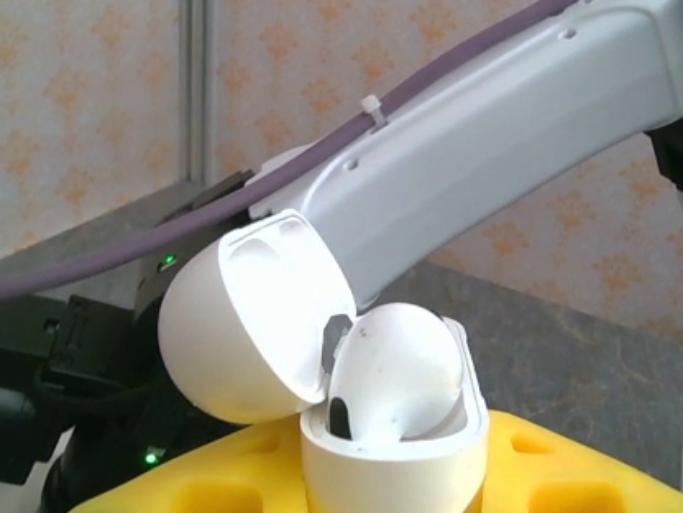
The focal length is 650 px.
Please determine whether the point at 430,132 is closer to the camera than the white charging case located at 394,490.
nope
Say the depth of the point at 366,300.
roughly 246 millimeters
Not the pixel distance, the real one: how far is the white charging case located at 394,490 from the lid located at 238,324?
roughly 23 millimeters
